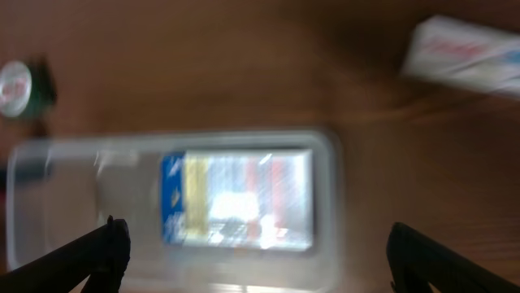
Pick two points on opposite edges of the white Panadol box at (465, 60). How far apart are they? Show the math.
Real size ≈ 6.9 cm
Edges: (459, 87), (474, 24)
Apparent size = √((474 - 459)² + (87 - 24)²) = 65 px
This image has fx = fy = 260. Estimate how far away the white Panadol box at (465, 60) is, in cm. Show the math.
Distance from the camera = focal length · real size / apparent size = 260 · 6.9 / 65 = 27.6 cm
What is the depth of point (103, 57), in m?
0.366
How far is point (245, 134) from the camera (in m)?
0.323
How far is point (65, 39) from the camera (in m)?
0.379
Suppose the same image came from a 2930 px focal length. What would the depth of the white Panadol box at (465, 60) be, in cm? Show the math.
Distance from the camera = focal length · real size / apparent size = 2930 · 6.9 / 65 = 311.0 cm
